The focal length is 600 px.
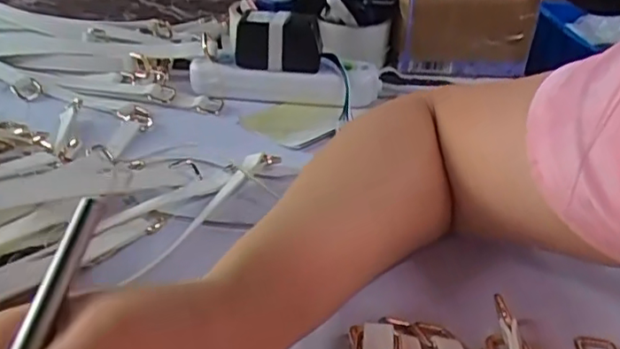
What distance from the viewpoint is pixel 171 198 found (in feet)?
1.317

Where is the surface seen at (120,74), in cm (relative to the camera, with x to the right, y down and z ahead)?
(-17.9, -9.4, 56.6)

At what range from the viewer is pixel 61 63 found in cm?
57.2

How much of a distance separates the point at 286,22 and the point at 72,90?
8.35 inches

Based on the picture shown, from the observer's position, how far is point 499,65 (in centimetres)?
62.2

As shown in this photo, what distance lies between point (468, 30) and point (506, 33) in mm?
38

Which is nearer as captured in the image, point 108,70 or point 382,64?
point 108,70

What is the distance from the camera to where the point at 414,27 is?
600 mm

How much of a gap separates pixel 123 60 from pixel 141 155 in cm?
14.9

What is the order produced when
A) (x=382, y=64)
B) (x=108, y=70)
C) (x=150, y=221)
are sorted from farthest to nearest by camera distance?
(x=382, y=64) > (x=108, y=70) > (x=150, y=221)

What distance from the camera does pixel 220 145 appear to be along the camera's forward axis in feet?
1.551

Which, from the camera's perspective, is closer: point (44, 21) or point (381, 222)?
point (381, 222)

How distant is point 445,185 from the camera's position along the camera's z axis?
0.357 metres

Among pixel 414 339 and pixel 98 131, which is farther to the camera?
pixel 98 131

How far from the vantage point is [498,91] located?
14.71 inches

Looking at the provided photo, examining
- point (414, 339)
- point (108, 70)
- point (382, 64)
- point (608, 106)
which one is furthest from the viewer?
point (382, 64)

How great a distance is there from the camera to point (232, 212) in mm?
403

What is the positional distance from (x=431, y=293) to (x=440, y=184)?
0.064 meters

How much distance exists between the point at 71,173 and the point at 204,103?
0.547 ft

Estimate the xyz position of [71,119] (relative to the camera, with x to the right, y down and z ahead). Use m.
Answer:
(-0.199, -0.046, 0.499)

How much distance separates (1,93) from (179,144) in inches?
8.16

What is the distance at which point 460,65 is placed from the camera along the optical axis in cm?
62.4

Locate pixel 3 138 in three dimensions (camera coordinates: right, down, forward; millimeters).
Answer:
(-209, -25, 410)
